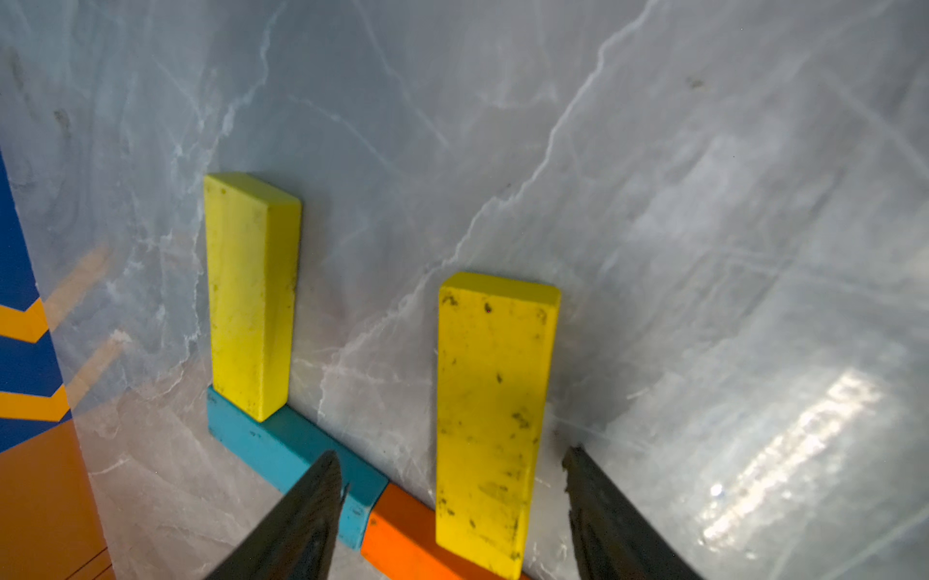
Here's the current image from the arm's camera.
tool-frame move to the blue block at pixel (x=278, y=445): Left by 7.4 centimeters, down by 3.0 centimeters, forward by 3.0 centimeters
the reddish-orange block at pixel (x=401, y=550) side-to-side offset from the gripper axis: Left by 2.1 centimeters
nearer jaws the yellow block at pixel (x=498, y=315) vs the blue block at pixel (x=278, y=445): The yellow block
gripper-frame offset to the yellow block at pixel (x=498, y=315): Right by 1.0 centimeters, up by 4.6 centimeters, forward by 0.6 centimeters
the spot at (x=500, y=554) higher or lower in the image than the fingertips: Lower
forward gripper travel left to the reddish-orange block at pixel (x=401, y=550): 0.7 centimeters
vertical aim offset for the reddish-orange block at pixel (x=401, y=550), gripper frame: Down by 5.4 centimeters
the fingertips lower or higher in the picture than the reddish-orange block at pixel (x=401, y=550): Higher
